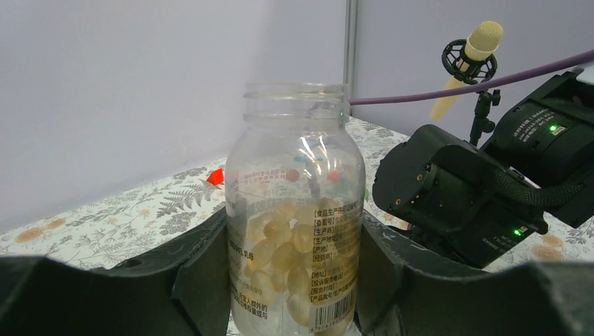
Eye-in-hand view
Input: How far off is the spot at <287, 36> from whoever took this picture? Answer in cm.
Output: 78.9 cm
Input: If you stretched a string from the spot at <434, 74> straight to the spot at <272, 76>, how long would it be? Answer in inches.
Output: 16.7 in
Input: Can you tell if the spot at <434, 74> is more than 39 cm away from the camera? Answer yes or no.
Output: yes
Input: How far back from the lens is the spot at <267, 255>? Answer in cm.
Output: 9.6 cm
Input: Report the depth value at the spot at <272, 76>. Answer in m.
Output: 0.809 m
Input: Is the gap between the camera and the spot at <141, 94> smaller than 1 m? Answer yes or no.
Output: yes
